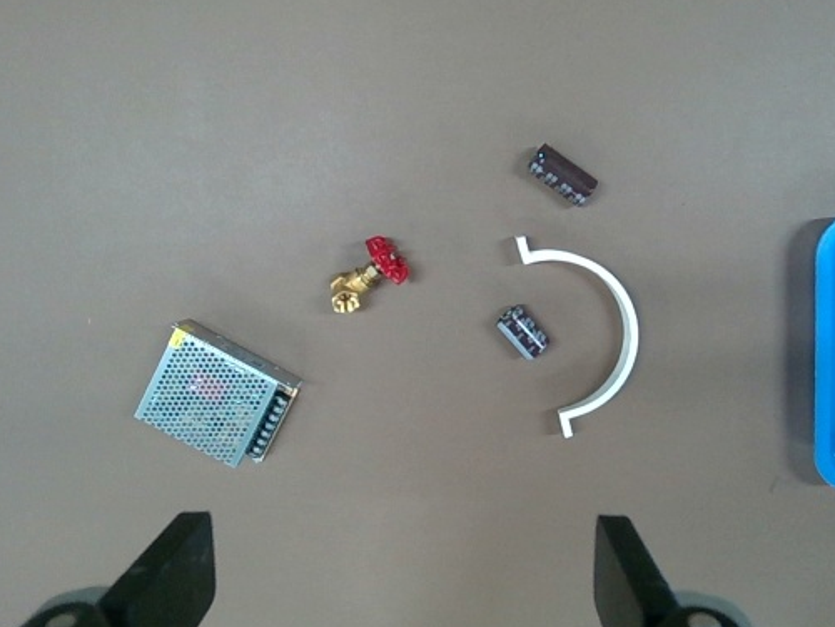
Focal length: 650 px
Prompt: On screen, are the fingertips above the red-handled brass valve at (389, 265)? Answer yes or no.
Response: no

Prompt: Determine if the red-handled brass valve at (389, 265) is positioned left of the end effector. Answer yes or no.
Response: yes

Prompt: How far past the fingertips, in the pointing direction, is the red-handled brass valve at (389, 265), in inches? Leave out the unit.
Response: 16.7

